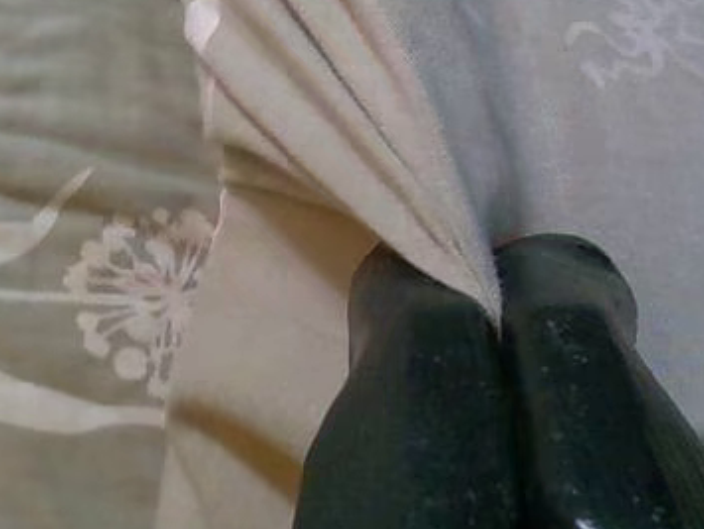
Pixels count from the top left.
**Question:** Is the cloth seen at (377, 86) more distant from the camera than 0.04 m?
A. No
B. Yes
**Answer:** B

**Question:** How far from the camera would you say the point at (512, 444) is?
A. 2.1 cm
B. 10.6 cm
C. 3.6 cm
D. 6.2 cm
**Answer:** D

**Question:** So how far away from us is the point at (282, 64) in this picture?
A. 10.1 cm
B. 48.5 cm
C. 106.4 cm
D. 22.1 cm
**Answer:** A

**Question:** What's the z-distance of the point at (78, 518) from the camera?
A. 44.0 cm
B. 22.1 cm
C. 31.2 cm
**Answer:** B

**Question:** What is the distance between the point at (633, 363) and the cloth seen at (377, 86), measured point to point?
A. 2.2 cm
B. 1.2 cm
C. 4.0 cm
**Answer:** C

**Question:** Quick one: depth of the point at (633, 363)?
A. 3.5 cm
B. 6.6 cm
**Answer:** B

